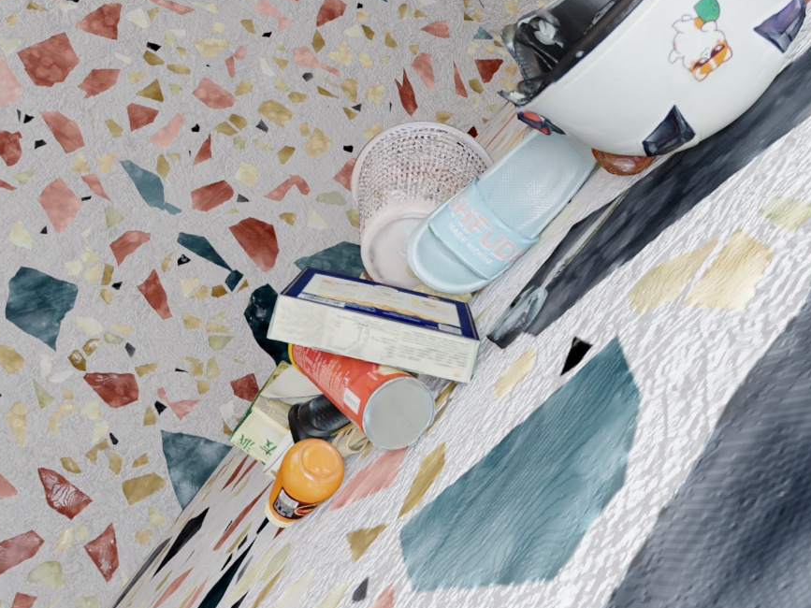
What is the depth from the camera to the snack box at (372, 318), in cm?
82.2
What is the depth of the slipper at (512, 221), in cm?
92.2
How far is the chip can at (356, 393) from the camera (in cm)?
82.8
